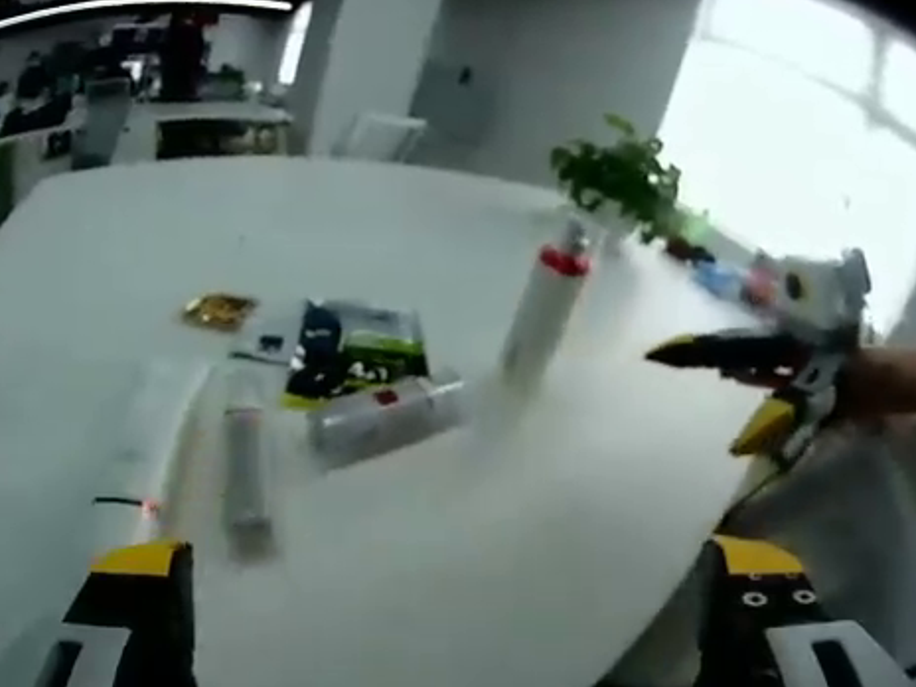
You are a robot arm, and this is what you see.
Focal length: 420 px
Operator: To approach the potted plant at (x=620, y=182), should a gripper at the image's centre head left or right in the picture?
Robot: right
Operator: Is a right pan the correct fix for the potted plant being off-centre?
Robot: yes
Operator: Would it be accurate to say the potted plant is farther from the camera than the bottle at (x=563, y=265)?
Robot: yes
